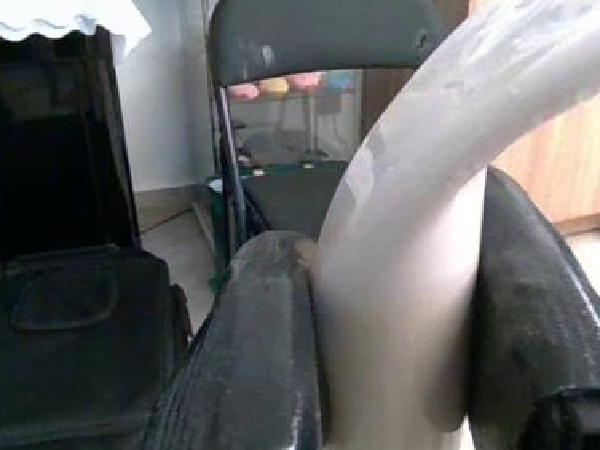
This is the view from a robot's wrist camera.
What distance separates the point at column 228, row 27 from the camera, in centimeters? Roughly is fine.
109 cm
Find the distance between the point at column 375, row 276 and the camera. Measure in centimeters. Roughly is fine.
7 cm
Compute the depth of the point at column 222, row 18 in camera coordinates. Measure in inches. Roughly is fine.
43 in
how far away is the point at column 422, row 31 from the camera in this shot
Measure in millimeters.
1206 mm
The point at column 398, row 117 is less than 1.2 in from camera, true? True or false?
False
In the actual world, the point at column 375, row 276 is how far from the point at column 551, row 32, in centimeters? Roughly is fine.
3 cm
